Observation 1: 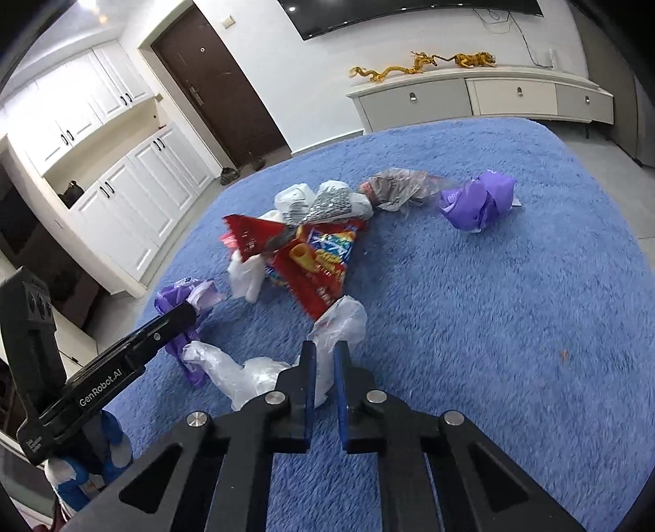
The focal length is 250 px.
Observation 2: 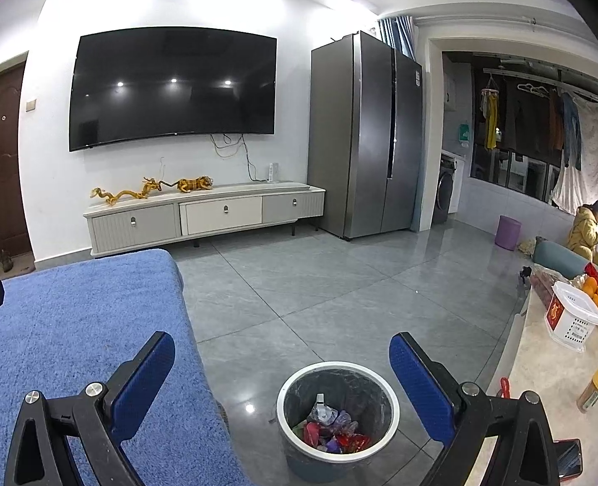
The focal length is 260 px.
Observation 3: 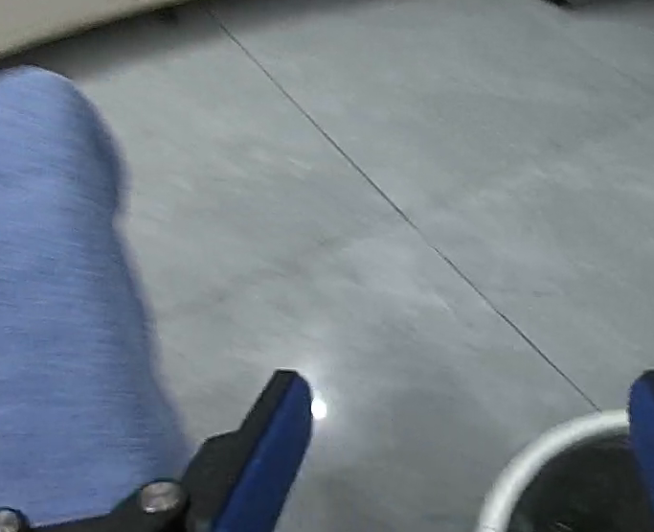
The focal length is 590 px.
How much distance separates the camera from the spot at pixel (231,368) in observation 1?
124 millimeters
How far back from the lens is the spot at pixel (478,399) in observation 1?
92 millimeters
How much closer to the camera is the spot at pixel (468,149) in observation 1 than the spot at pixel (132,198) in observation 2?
1256 millimeters
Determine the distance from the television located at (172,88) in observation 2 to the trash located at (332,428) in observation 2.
2008 millimeters
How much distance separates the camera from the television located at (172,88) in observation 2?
1403 millimeters
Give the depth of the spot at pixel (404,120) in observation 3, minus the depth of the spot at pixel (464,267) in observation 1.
1017 millimeters
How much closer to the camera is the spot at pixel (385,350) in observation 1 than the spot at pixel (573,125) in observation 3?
1010 millimeters
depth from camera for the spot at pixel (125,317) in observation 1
1565 millimeters
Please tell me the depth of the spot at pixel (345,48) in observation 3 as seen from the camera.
1382 millimeters
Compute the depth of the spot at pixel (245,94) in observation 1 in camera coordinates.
1772 millimeters
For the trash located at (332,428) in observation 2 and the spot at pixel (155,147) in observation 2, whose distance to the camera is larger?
the spot at pixel (155,147) in observation 2
